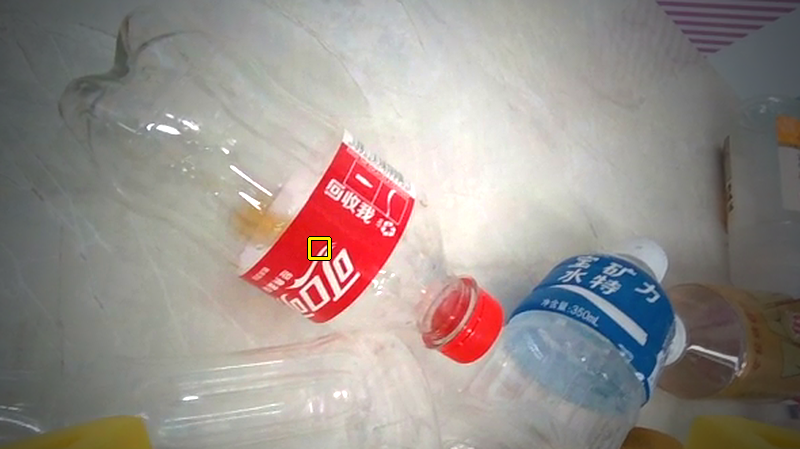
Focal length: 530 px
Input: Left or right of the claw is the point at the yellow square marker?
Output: Left
